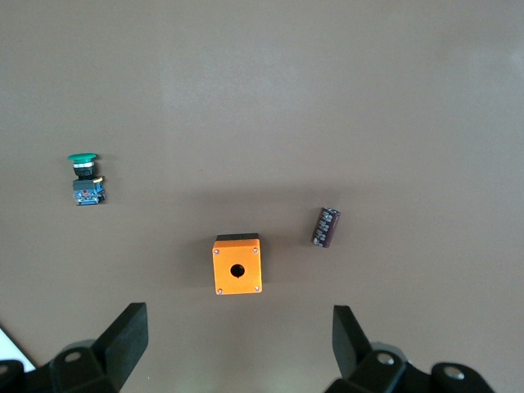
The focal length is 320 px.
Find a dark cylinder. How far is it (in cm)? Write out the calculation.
Location: (325, 226)
Edge pixels: (318, 246), (332, 208)
Size in pixels = √((332 - 318)² + (246 - 208)²) = 40 px
Actual size ≈ 6.7 cm
Depth = focal length × actual size / size in pixels = 320 × 6.7 / 40 = 53.6 cm
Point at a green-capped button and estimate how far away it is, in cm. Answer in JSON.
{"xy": [85, 176], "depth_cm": 48.3}
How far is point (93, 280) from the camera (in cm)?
54.9
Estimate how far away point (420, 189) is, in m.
0.538
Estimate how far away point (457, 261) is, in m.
0.571
